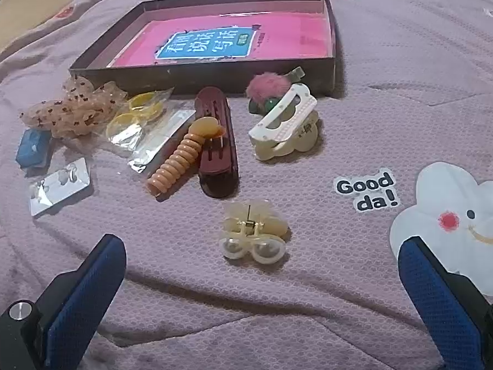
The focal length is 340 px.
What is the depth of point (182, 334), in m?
0.197
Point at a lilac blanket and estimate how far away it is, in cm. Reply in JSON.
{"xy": [474, 128], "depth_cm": 27.4}
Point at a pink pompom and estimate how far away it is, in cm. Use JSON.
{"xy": [266, 86], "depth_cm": 30.1}
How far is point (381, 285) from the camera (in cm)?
19.6
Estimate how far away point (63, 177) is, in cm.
26.3
